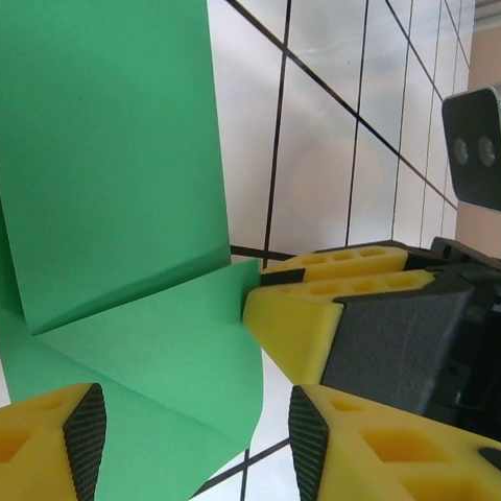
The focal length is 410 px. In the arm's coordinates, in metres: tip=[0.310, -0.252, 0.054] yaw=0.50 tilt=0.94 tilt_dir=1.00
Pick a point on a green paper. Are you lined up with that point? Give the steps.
Green paper: at (180, 423)
Spot straight below the gripper: (88, 365)
Offset right in the image ≈ 0.043 m
Offset up in the image ≈ -0.034 m
Image right, in the arm's axes = (cos(yaw), sin(yaw)) = (cos(0.50), sin(0.50)) = (0.878, 0.479)
Image up, in the arm's axes = (-sin(yaw), cos(yaw)) = (-0.479, 0.878)
Move = offset right * image right + offset up * image up = 0.043 * (0.878, 0.479) + (-0.034) * (-0.479, 0.878) = (0.054, -0.009) m
Target = tip + move = (0.310, -0.252) + (0.054, -0.009) = (0.364, -0.261) m
Length of the move = sqrt(0.054^2 + (-0.009)^2) = 0.055 m
Lined up (within 0.02 m)? 0.055 >= 0.02, so no
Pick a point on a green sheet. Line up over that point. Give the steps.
Green sheet: at (162, 338)
Spot straight below the gripper: (88, 365)
Offset right in the image ≈ 0.027 m
Offset up in the image ≈ 0.003 m
Image right, in the arm's axes = (cos(yaw), sin(yaw)) = (cos(0.50), sin(0.50)) = (0.878, 0.479)
Image up, in the arm's axes = (-sin(yaw), cos(yaw)) = (-0.479, 0.878)
Move = offset right * image right + offset up * image up = 0.027 * (0.878, 0.479) + 0.003 * (-0.479, 0.878) = (0.022, 0.016) m
Target = tip + move = (0.310, -0.252) + (0.022, 0.016) = (0.332, -0.236) m
Length of the move = sqrt(0.022^2 + 0.016^2) = 0.027 m
Lined up before the move (within 0.02 m)? 0.027 >= 0.02, so no
